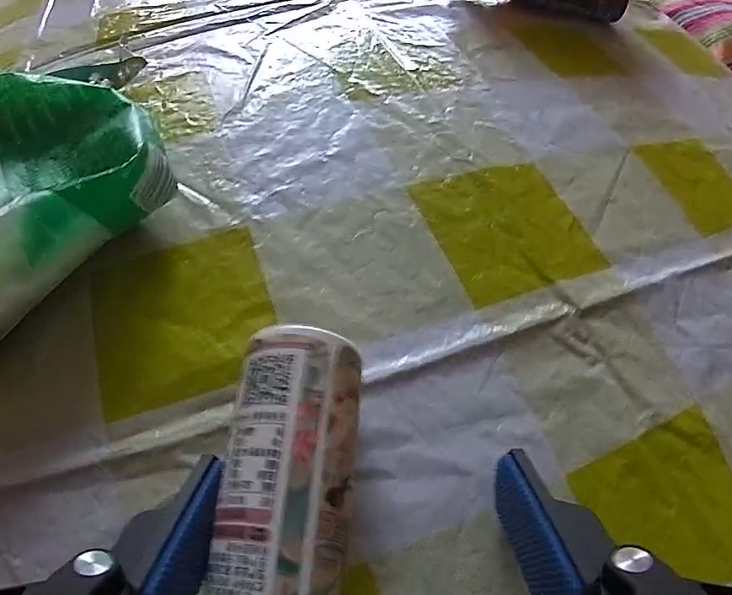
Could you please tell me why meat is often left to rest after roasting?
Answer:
Resting helps the meat hold on to more of its juices when it is sliced.
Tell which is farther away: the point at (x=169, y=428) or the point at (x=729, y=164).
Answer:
the point at (x=729, y=164)
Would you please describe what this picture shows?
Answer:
A gripper with two blue-padded fingers is reaching toward a printed cylindrical container on a shiny checked tablecloth, with a green and white plastic package to the left and part of a dark object at the top.
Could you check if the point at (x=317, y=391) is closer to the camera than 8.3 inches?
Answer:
yes
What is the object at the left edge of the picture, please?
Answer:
A green and white plastic package
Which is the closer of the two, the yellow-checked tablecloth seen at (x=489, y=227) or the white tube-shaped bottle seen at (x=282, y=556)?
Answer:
the white tube-shaped bottle
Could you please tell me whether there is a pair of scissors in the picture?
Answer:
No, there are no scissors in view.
